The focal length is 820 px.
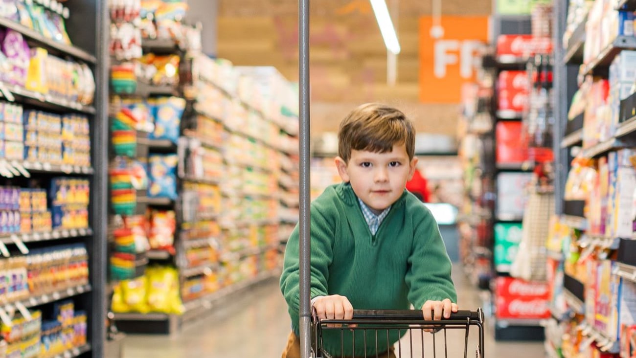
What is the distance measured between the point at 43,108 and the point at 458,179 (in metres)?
13.8

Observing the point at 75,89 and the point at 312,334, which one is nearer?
the point at 312,334

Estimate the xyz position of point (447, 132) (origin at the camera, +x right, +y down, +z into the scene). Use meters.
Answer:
(2.71, -0.97, 17.11)

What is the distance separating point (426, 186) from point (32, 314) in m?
10.3

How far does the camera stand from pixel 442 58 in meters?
11.5

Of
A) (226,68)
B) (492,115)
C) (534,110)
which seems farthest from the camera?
(226,68)

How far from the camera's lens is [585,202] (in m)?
3.98

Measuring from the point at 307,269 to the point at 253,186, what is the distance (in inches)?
382

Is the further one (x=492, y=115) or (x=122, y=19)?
(x=492, y=115)

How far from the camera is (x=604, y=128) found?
11.5ft

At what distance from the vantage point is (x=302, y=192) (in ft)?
5.60

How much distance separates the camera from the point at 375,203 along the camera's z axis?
2.09 meters

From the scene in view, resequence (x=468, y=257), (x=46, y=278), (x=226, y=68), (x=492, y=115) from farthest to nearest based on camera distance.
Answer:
(x=468, y=257)
(x=226, y=68)
(x=492, y=115)
(x=46, y=278)

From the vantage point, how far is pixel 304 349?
5.57 ft

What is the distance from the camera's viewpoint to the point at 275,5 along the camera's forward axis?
1427 cm

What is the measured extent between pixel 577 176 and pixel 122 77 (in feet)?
9.88

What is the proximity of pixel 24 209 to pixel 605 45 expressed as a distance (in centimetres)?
308

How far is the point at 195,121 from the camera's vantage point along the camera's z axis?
749 cm

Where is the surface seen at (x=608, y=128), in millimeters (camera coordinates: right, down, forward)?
(1214, -211, 3406)

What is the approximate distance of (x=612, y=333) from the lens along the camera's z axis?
3.27 meters

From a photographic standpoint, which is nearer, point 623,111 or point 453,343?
point 623,111

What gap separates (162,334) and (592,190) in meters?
4.35

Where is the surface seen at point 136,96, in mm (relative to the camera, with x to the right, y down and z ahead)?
(-1533, -695, 6883)
